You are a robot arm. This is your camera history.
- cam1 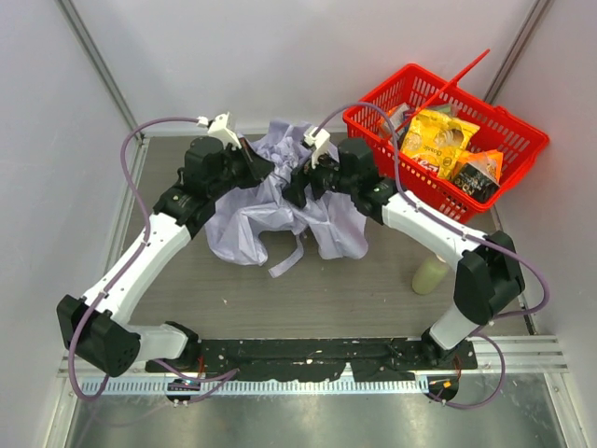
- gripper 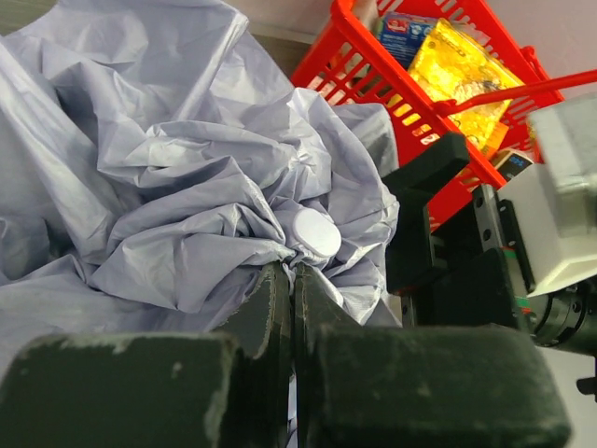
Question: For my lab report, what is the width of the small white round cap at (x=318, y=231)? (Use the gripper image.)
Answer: 22 mm

